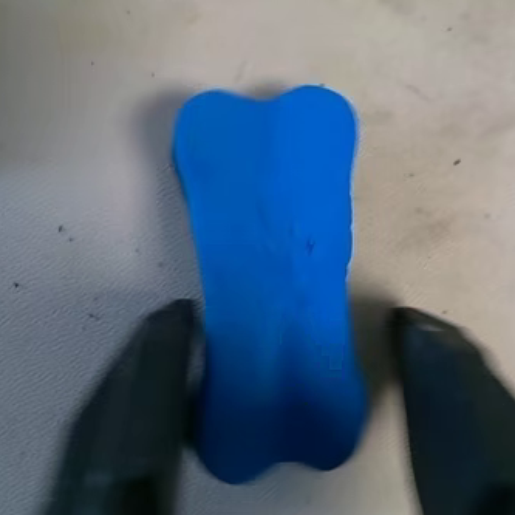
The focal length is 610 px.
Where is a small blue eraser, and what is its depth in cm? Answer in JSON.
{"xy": [271, 203], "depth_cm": 11.6}
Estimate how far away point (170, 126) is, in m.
0.129
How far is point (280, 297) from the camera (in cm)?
11.2
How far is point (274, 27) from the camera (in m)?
0.128
